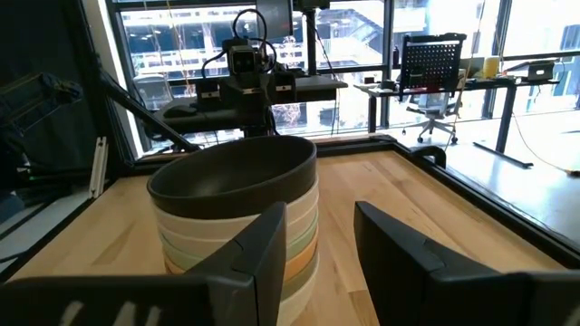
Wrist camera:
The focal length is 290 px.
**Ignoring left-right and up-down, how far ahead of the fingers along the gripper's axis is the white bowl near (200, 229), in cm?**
Around 8.8 cm.

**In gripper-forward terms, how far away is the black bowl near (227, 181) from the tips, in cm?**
Around 20.3 cm.

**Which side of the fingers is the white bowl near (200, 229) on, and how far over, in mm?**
Left: 80 mm.

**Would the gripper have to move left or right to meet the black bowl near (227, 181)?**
Left.

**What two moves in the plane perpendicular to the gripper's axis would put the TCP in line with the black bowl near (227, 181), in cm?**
Left: 8.8 cm / down: 7.8 cm.

